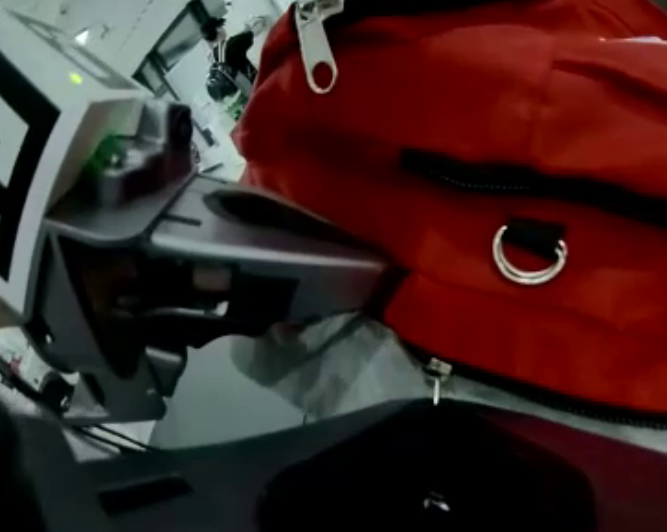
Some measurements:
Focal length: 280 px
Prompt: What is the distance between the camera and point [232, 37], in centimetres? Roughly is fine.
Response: ~201 centimetres

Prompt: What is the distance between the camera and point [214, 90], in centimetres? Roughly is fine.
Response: ~216 centimetres

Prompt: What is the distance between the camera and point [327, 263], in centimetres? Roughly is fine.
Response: ~13 centimetres

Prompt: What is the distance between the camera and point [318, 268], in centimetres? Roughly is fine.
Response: ~13 centimetres

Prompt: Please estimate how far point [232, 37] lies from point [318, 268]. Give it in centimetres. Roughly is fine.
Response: ~280 centimetres

